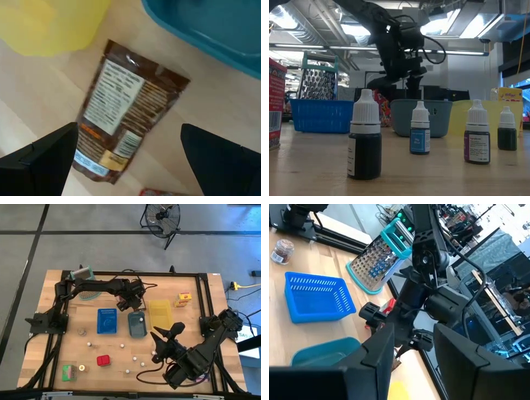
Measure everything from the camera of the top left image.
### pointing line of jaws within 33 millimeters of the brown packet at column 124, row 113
Yep

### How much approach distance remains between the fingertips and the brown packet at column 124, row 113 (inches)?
I'd say 2.3 inches.

